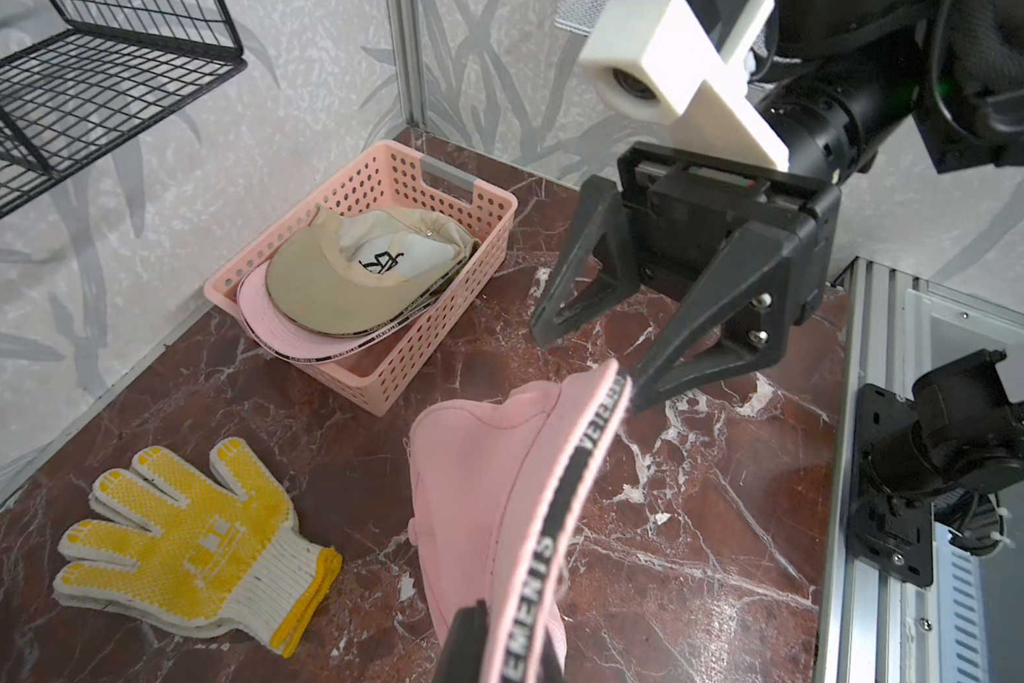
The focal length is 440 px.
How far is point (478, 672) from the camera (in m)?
0.074
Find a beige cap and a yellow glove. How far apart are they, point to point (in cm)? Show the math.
Beige cap: at (340, 298), depth ≈ 43.2 cm
Yellow glove: at (205, 564), depth ≈ 37.9 cm
Difference across the image ≈ 24.3 cm
Depth difference = 43.2 - 37.9 = 5.3 cm
Total distance = √(difference across the image² + depth difference²) = √(24.3² + 5.3²) = 24.9 cm
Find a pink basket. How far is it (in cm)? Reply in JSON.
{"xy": [380, 181], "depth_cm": 59.9}
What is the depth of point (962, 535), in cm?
43.5
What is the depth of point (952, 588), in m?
0.409
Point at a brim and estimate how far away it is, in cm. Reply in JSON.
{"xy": [559, 471], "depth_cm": 7.4}
